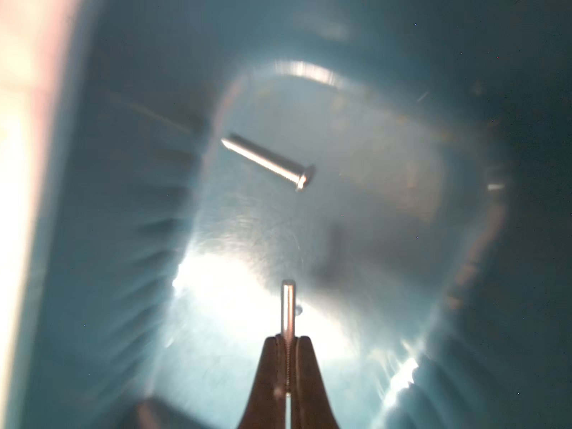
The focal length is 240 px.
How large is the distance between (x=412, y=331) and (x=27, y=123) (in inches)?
9.11

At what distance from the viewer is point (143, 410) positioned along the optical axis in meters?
0.151

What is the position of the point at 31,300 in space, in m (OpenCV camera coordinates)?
(-0.085, 0.027, 0.084)

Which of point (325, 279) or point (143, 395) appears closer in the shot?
point (325, 279)

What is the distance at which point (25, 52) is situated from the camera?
0.128m

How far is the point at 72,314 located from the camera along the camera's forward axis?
9.6cm

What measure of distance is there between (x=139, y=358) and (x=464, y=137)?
0.200 meters

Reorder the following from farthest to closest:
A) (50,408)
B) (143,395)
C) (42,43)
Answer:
(143,395)
(42,43)
(50,408)

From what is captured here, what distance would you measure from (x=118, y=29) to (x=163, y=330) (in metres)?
0.136

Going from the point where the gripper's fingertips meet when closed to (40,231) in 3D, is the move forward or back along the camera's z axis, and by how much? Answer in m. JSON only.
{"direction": "back", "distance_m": 0.018}

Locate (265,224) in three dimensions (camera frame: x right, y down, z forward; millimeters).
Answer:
(-11, 5, 126)

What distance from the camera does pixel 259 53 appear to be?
0.348 feet

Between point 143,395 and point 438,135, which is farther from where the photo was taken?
point 143,395

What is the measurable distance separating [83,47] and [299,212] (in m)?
0.093

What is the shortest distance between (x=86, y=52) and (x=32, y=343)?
3.63 inches

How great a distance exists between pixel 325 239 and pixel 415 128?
0.065 metres

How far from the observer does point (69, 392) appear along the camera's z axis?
0.107 m

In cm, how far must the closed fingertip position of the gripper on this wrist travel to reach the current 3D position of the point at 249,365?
6.1

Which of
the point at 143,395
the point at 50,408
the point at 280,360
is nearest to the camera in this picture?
the point at 280,360

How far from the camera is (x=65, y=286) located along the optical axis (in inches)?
3.52

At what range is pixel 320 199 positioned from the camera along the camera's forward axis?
12.1 cm

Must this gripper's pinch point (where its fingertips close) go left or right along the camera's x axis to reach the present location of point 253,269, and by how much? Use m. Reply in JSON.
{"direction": "left", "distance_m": 0.022}

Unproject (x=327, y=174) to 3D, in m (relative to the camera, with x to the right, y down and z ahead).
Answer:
(0.021, -0.018, 0.118)

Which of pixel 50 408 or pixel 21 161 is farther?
pixel 21 161

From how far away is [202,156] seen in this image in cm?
12.1

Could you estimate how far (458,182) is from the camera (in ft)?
0.363

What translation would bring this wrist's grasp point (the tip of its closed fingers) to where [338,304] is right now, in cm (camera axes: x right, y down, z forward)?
(2.4, -0.5, 3.5)
